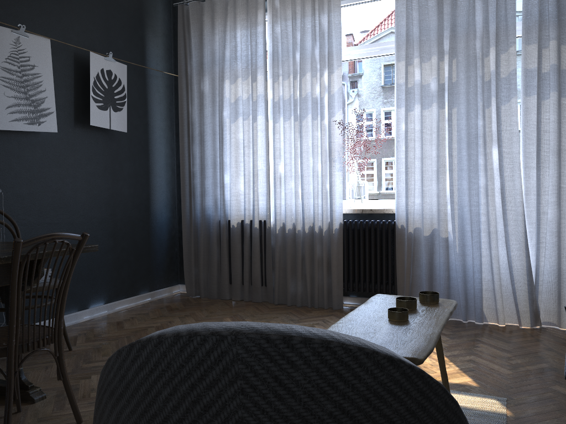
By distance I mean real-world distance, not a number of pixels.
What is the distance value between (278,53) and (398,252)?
196 cm

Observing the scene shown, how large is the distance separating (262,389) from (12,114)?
337 cm

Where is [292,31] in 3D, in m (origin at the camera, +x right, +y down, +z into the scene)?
(0.08, -1.58, 4.10)

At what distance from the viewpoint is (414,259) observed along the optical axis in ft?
12.5

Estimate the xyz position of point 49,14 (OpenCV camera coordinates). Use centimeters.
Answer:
(-170, -150, 357)

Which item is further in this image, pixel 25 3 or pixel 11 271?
pixel 25 3

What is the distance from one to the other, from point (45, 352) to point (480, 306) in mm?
2955

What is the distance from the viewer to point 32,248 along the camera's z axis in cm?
177

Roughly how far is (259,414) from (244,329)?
0.08 metres

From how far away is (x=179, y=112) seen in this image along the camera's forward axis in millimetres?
4643

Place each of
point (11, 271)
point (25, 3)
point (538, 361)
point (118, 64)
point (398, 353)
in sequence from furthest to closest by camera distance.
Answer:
point (118, 64) > point (25, 3) > point (538, 361) > point (11, 271) > point (398, 353)

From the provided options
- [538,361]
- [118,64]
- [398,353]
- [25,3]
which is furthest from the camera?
[118,64]

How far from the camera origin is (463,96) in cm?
361

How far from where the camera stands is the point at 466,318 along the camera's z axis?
360cm

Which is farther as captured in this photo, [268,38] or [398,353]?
[268,38]

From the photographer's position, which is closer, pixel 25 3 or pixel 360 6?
pixel 25 3

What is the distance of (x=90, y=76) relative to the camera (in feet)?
12.4

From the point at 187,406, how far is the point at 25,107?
3.38m

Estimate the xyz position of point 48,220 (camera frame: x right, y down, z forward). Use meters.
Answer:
(-1.71, 0.00, 3.57)

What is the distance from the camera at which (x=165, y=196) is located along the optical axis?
4.79 metres

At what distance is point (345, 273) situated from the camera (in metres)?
4.07

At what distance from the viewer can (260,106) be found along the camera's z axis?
4.35 metres

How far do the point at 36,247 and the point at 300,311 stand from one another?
8.43 feet
